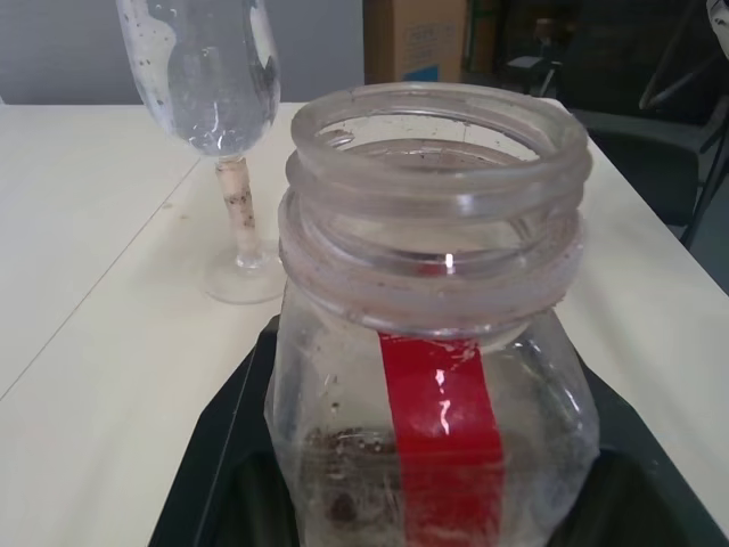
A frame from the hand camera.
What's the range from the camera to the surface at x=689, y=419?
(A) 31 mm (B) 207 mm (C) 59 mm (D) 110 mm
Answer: (B) 207 mm
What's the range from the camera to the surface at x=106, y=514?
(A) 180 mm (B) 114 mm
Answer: (A) 180 mm
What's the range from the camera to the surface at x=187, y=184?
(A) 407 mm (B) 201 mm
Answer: (A) 407 mm
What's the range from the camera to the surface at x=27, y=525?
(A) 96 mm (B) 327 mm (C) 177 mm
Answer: (C) 177 mm
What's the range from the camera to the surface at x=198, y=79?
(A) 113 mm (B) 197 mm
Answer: (B) 197 mm
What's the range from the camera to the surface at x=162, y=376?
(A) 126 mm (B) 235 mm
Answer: (B) 235 mm
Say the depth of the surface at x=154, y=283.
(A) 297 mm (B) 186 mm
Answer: (A) 297 mm
